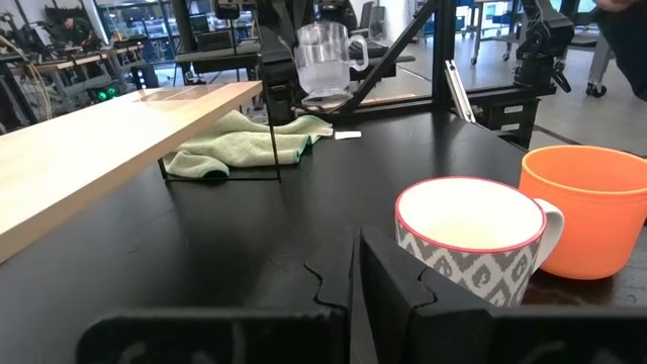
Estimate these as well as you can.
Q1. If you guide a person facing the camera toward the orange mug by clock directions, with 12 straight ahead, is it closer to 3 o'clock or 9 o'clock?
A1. 9 o'clock

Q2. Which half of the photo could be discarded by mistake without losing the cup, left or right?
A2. Left

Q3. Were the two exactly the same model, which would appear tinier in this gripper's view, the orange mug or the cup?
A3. The orange mug

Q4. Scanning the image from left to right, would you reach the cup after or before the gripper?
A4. After

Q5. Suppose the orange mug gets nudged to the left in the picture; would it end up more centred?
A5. Yes

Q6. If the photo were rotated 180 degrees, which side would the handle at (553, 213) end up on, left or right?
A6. Left

